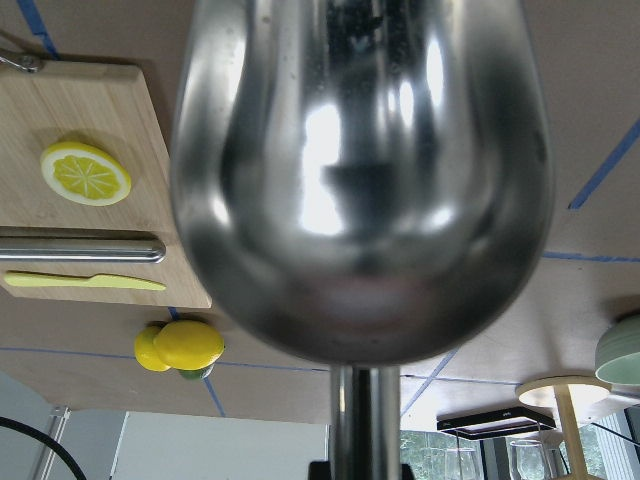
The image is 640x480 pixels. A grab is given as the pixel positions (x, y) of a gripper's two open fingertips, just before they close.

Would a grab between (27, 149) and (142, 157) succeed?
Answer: Yes

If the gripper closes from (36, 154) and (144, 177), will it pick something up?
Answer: Yes

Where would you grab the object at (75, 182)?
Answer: [[30, 142], [147, 186]]

